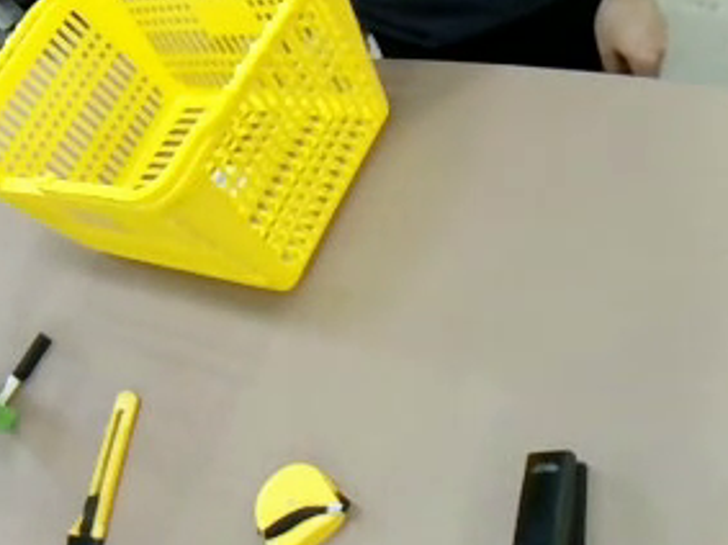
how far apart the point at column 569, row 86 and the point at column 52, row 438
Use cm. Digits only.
53.8
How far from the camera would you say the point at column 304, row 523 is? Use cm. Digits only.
60.9
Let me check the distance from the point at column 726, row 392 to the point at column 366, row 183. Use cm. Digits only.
35.4
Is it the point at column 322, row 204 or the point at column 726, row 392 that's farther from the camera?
point at column 322, row 204
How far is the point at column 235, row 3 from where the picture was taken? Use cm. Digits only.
78.9
